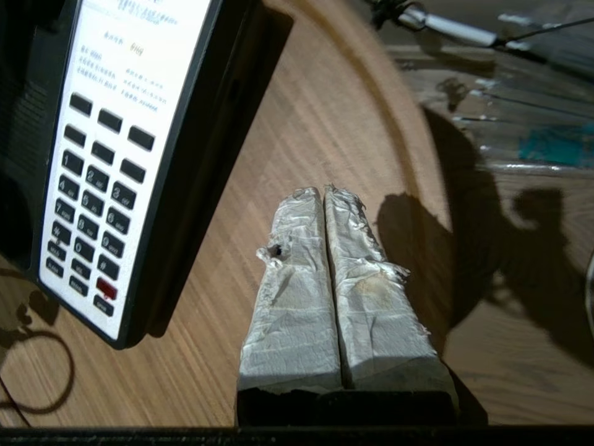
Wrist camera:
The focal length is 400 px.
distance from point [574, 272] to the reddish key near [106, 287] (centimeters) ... 75.8
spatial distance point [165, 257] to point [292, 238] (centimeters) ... 14.2
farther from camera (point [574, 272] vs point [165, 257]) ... point [574, 272]
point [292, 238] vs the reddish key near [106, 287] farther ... reddish key near [106, 287]
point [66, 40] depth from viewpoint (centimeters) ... 19.0
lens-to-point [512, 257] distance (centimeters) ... 73.3
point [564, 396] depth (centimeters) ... 72.9
